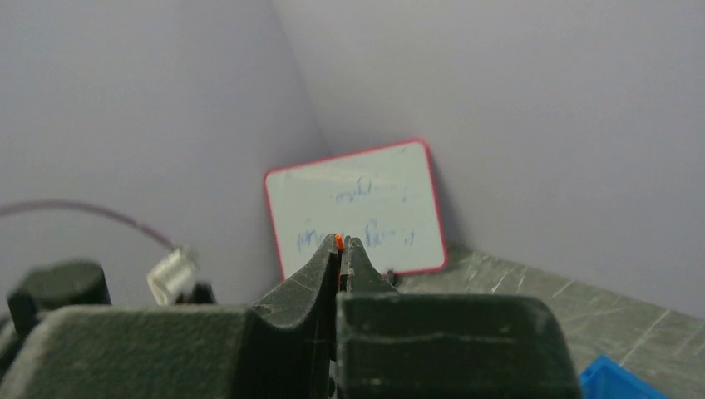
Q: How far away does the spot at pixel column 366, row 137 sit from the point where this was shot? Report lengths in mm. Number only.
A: 929
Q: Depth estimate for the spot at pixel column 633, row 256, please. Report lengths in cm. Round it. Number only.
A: 62
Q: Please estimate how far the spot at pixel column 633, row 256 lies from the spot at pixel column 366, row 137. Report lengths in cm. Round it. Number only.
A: 61
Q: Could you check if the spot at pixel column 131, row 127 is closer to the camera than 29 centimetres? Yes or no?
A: No.
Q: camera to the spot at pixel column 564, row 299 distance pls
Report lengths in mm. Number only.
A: 697
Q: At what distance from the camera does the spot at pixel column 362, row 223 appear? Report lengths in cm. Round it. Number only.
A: 86
